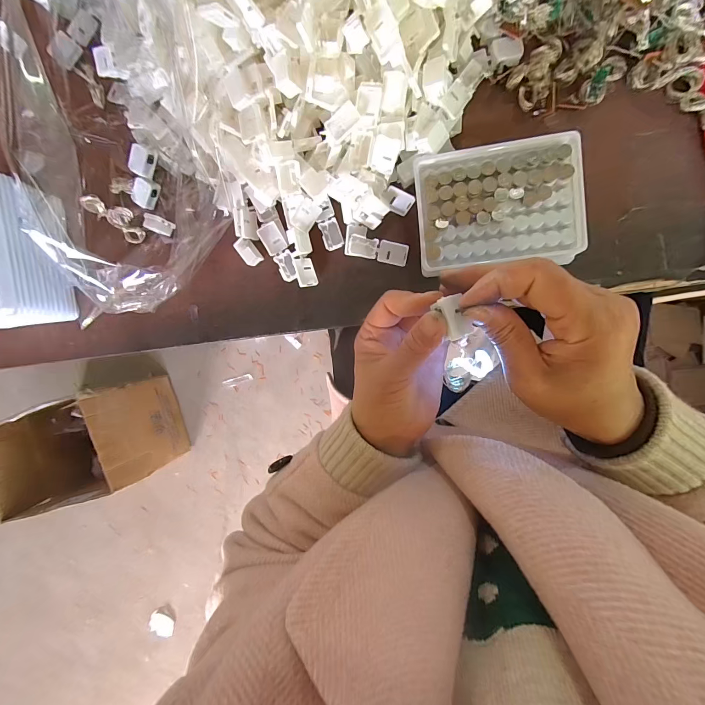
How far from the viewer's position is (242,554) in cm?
31.2

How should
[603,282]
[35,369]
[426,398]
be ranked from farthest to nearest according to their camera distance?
[35,369] > [603,282] > [426,398]

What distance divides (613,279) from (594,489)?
0.191 meters

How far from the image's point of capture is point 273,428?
3.744ft

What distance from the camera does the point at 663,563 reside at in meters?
0.175

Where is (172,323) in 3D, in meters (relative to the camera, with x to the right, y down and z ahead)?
(-0.188, -0.030, 0.360)

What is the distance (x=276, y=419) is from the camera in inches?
44.88

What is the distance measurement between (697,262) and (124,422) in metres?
1.160

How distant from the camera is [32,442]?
1057 millimetres

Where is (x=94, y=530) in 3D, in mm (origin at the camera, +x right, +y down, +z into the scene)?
(-932, 644, 1253)

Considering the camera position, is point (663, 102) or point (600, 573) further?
point (663, 102)

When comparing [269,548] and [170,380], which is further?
[170,380]

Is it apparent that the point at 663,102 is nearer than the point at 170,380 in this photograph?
Yes

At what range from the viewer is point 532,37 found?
0.285 m

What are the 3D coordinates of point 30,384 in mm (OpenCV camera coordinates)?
(-1064, 105, 1146)

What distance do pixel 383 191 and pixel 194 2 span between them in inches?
7.91

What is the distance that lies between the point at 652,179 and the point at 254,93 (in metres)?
0.339

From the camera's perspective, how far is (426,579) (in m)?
0.185

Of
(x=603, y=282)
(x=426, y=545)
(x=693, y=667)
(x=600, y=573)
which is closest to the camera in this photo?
(x=693, y=667)

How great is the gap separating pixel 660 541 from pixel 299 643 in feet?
0.646

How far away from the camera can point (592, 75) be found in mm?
278

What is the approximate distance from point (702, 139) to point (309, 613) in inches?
18.15

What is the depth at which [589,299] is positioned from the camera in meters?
0.166
